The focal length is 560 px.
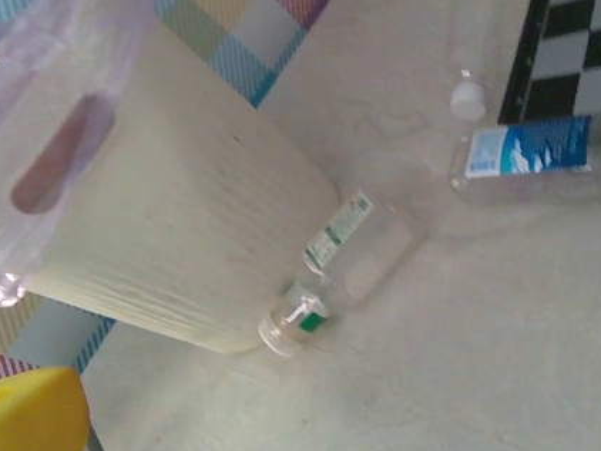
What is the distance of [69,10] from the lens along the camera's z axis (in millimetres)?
354

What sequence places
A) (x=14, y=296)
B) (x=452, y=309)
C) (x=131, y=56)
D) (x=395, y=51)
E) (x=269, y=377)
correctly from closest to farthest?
(x=131, y=56)
(x=14, y=296)
(x=452, y=309)
(x=269, y=377)
(x=395, y=51)

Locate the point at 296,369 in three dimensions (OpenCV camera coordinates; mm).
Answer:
(-2, 126, 507)

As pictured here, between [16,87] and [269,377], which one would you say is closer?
[16,87]

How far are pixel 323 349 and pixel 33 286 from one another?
9.14 inches

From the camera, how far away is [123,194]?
387 millimetres

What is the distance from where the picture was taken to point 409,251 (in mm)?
479

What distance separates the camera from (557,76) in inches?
15.91

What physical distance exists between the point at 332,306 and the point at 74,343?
482mm

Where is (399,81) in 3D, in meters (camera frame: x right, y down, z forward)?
(0.109, -0.158, 0.599)

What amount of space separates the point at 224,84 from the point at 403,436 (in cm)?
30.4

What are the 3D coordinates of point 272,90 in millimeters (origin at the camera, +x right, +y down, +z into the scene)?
(-38, -191, 786)

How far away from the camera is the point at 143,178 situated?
0.394 metres

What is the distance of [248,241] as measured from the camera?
46.9cm

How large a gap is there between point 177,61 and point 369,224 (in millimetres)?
193

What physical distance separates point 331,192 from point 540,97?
22.9cm

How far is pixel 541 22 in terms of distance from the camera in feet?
1.442

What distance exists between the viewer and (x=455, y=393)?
1.288 ft

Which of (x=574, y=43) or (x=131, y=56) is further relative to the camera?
(x=574, y=43)

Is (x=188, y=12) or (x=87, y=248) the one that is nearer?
(x=87, y=248)

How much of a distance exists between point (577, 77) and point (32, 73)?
1.204 ft

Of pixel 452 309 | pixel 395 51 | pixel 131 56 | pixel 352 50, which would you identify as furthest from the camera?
pixel 352 50

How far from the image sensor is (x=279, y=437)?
484mm
